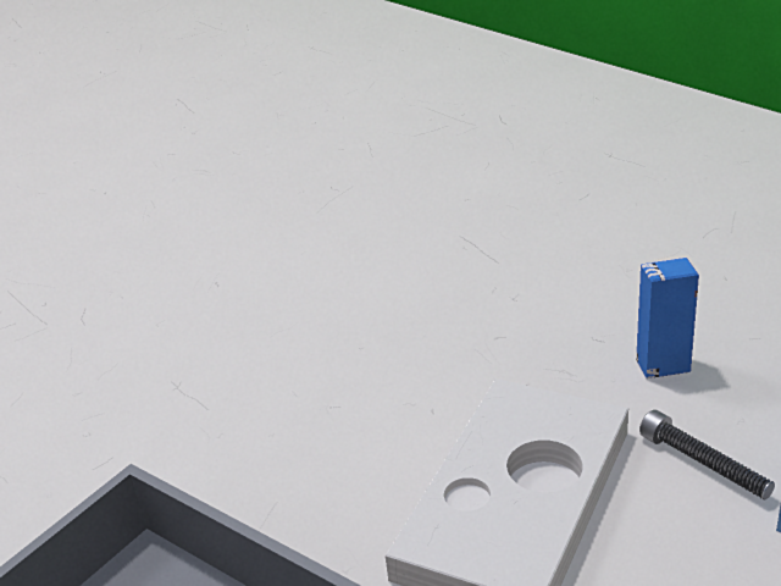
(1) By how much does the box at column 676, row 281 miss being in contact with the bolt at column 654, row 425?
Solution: 31 millimeters
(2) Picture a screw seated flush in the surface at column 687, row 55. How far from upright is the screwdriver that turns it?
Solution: 90 deg
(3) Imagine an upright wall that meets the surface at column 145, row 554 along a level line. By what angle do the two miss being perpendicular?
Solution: 0 deg
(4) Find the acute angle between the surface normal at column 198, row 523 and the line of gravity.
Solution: 90 deg
